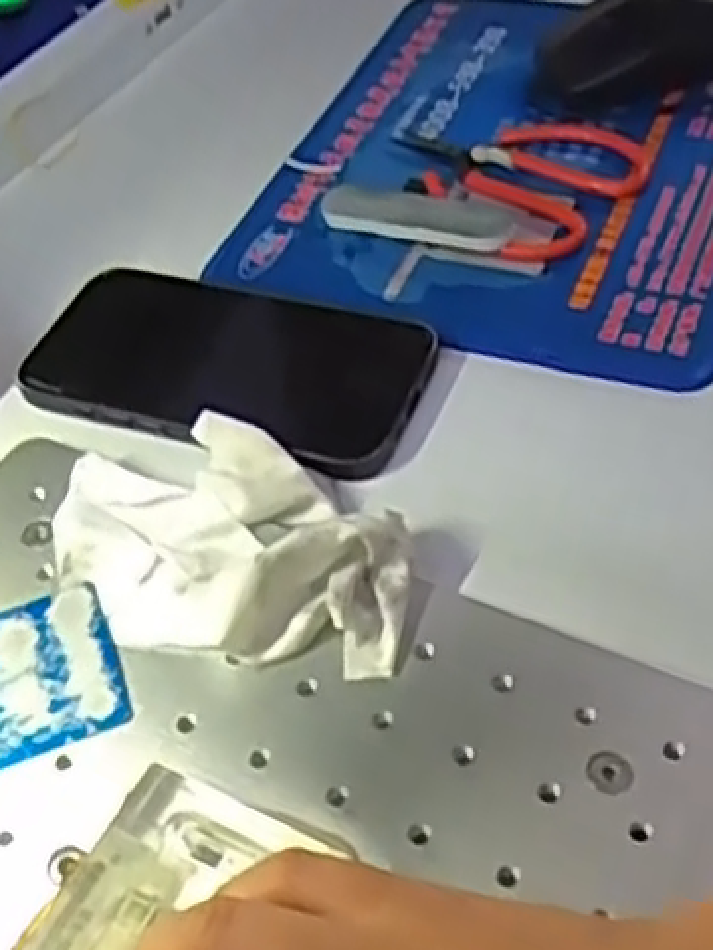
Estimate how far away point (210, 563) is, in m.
0.373
